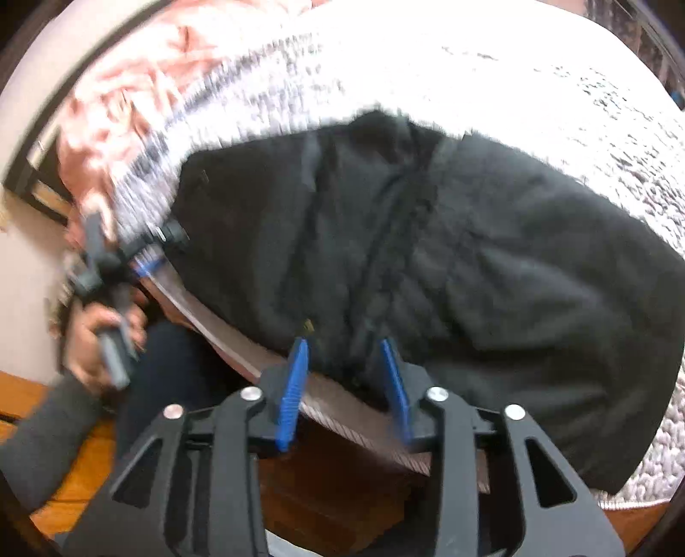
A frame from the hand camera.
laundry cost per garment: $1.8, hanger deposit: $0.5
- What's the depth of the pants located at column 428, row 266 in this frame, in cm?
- 17.6 centimetres
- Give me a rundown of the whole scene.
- A black garment is spread out on a white and grey textured cover, with a bunched pink cloth at the upper left. A gripper with blue-padded fingers reaches in from the bottom, and a person's hand holds another dark device on the left. Some orange-brown wooden flooring shows below.
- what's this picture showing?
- A wide-angle view of a black garment laid on a light patterned cover, with a blue-tipped gripper in front of it and a hand holding a second device at the left.
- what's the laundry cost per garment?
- The laundry cost is $1.8 per garment.
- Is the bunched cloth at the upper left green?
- No, it's pink.
